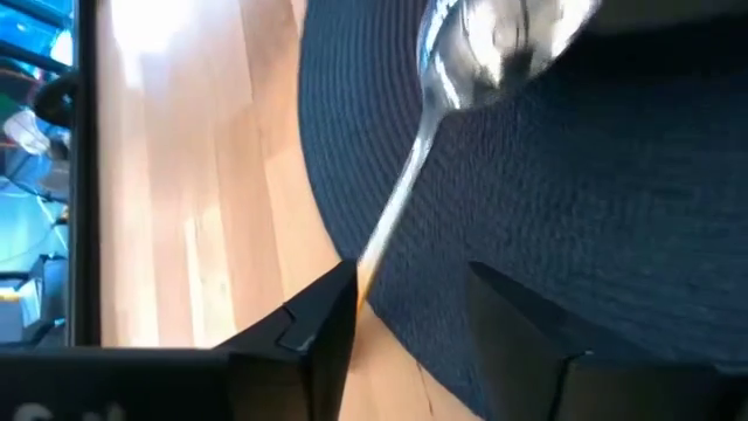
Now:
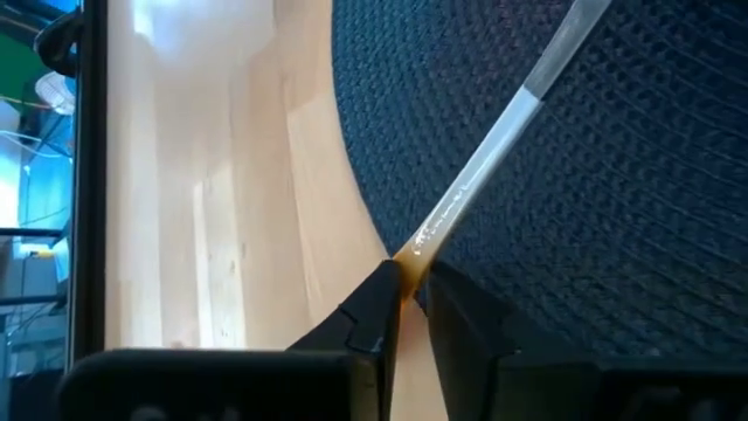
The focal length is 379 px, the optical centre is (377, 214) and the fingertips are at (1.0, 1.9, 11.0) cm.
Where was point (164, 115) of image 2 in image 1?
[155, 161]
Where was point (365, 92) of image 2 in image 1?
[324, 145]
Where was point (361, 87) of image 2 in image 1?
[321, 141]
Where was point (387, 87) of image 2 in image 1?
[339, 141]
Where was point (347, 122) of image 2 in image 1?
[312, 168]
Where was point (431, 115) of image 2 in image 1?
[371, 162]
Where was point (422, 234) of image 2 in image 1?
[368, 249]
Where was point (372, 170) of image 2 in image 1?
[332, 206]
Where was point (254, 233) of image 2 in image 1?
[240, 260]
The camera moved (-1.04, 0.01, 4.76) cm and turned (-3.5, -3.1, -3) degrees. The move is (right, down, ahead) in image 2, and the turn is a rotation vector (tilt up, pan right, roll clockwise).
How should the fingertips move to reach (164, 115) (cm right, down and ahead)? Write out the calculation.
Match in image 1: (155, 161)
Lens distortion: small
Corrected for the turn = (155, 161) rotated by (3.5, 3.1, 3) degrees = (183, 128)
Disparity in x = 183 − 164 = 19 px
Pixels from centre = 183 − 377 = -194 px
Depth = (focal length × move right − pixels from centre × move ahead) / disparity = (379 × (-1.04) − (-194) × 4.76) / 19 = (-394.16 − (-923.44)) / 19 = 529.28 / 19 = 27.9 cm
Right of the camera ≈ -15.9 cm
Down from the camera ≈ -7.3 cm
Offset = (right, down, depth) − fingertips = (-15.9, -7.3, 27.9) − (1.0, 1.9, 11.0) = (-16.9, -9.2, 16.9) cm
Between the fingers? no
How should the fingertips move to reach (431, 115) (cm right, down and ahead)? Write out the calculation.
Match in image 1: (371, 162)
Lens distortion: small
Corrected for the turn = (371, 162) rotated by (3.5, 3.1, 3) degrees = (395, 138)
Disparity in x = 395 − 431 = -36 px
Pixels from centre = 395 − 377 = 18 px
Depth = (focal length × move right − pixels from centre × move ahead) / disparity = (379 × (-1.04) − 18 × 4.76) / (-36) = (-394.16 − 85.68) / (-36) = -479.84 / (-36) = 13.3 cm
Right of the camera = (x − centre x) × depth / focal length = (431 − 377) × 13.3 / 379 = 1.9 cm
Down from the camera = (y − centre y) × depth / focal length = (115 − 214) × 13.3 / 379 = -3.5 cm
Offset = (right, down, depth) − fingertips = (1.9, -3.5, 13.3) − (1.0, 1.9, 11.0) = (0.9, -5.4, 2.3) cm
Between the fingers? no
